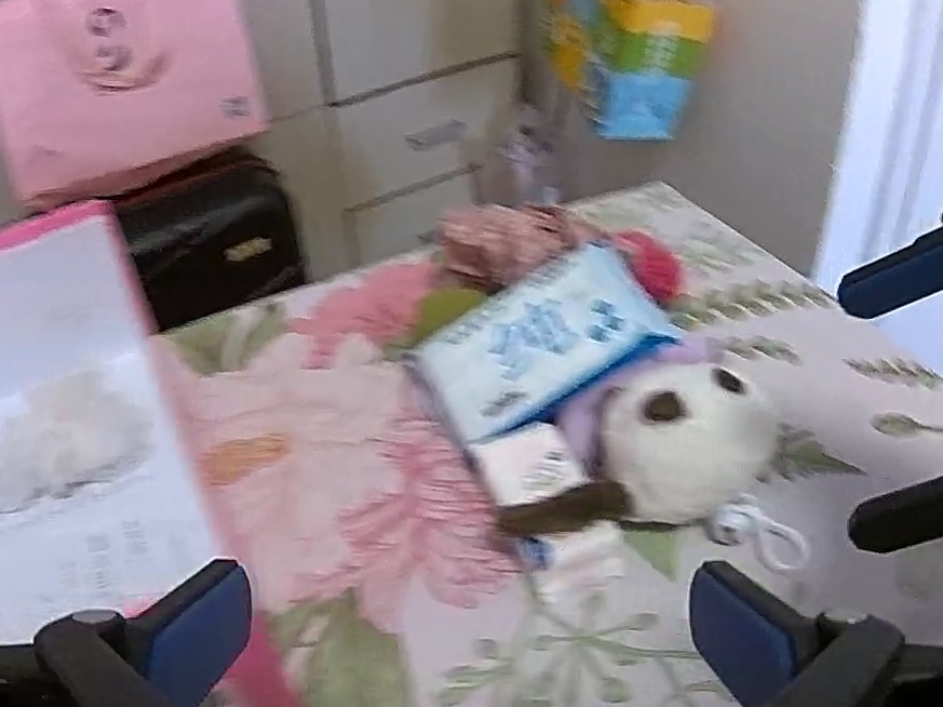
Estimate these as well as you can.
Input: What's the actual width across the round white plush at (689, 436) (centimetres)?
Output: 7.6 cm
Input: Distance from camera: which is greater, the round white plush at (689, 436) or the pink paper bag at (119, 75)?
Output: the pink paper bag
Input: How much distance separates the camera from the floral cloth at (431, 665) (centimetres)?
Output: 31.9 cm
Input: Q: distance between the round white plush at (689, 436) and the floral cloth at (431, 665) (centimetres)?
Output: 14.6 cm
